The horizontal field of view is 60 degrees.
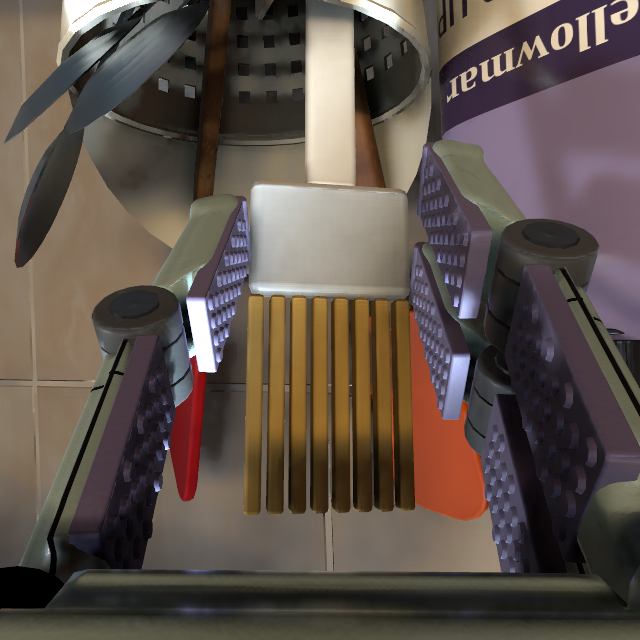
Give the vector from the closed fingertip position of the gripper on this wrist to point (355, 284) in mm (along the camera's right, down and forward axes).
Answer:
(7, 4, 18)

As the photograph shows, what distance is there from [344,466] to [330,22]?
0.125 metres

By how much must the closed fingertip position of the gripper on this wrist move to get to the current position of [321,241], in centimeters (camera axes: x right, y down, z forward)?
(-0.2, -0.7, 1.9)

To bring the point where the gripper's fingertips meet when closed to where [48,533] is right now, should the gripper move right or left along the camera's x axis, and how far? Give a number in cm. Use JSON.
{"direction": "left", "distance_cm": 3.3}

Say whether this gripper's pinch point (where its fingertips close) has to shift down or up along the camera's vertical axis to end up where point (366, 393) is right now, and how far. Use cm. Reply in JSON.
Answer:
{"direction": "down", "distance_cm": 3.3}

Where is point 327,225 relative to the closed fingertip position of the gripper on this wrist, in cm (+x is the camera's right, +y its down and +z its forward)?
(-0.1, -1.2, 2.0)

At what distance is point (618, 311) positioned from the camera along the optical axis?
16.5 centimetres

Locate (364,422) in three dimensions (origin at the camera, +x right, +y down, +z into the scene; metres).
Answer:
(0.011, 0.026, 0.143)

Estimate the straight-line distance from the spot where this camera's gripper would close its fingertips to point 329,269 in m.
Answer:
0.018

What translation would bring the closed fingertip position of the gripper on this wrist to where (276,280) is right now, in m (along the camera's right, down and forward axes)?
(-0.014, 0.003, 0.015)

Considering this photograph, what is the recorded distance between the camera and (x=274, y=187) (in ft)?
0.488

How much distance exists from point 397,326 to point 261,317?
36 millimetres

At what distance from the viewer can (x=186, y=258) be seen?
111mm

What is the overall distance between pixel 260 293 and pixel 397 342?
38mm

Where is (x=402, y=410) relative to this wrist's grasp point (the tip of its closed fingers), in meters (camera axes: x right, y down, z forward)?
(0.019, 0.037, 0.015)

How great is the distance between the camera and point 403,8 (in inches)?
6.64

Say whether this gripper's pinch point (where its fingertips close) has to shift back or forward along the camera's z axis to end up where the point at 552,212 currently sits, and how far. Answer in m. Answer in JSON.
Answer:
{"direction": "forward", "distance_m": 0.037}

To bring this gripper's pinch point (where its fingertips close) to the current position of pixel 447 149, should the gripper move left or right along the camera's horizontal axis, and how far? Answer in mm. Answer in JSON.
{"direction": "right", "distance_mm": 25}

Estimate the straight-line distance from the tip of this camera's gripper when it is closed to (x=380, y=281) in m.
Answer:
0.024

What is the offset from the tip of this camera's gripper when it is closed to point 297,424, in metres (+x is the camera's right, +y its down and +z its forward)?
(-0.009, 0.040, 0.010)
